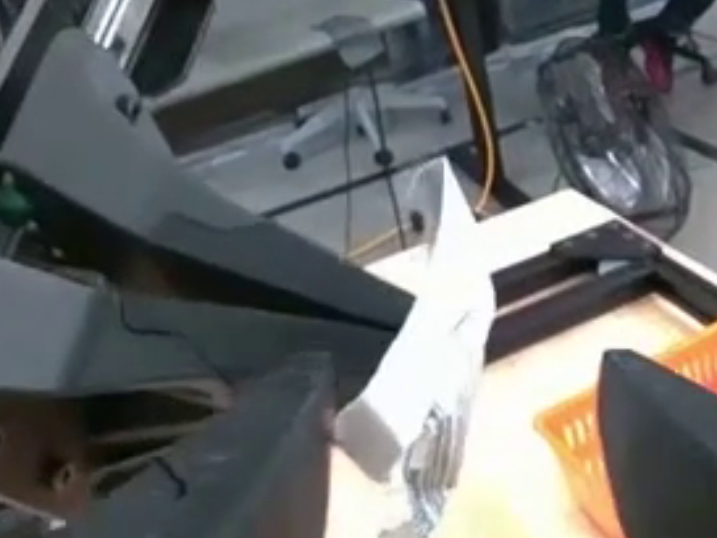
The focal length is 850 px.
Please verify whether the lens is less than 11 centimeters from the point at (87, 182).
No

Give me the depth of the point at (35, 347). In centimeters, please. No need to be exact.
Estimated at 13 centimeters.

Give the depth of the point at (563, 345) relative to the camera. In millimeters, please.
Roughly 571 millimeters.

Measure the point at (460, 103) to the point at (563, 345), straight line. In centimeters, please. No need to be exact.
Close to 281 centimeters.

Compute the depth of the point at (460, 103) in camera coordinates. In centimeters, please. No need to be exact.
Its depth is about 328 centimeters.

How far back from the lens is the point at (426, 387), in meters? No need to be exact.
Approximately 0.10 meters.

